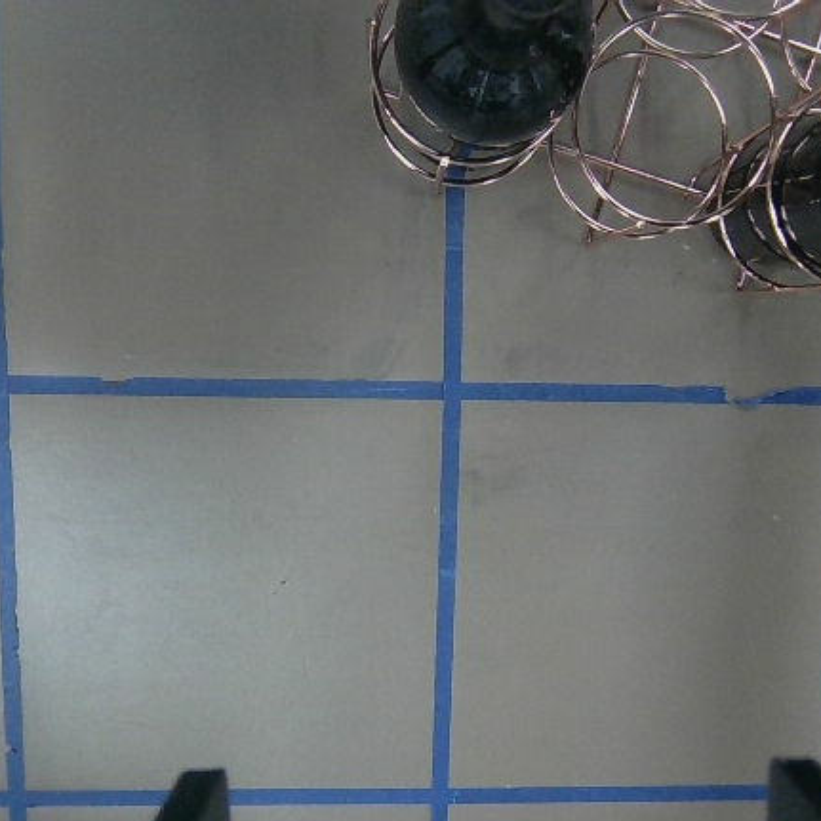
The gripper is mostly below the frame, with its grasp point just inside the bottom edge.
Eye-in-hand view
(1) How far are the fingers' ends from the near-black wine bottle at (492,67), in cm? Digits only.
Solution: 23.0
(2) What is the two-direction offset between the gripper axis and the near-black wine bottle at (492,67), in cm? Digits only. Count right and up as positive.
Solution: 0.9, 17.5
